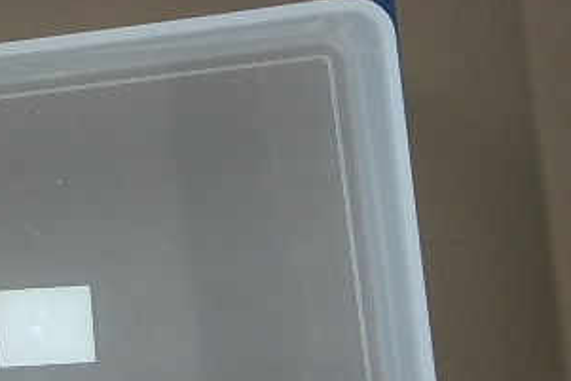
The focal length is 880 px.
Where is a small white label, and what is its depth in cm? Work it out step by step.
Location: (42, 325)
Endpoints: (41, 289), (46, 365)
Span in the image = √((46 − 41)² + (365 − 289)²) = 76 px
Physical span ≈ 3.4 cm
Distance = focal length × physical span ÷ span in the image = 880 × 3.4 ÷ 76 = 39.4 cm
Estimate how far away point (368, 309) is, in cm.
38.6
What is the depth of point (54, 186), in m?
0.393
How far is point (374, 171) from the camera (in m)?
0.382
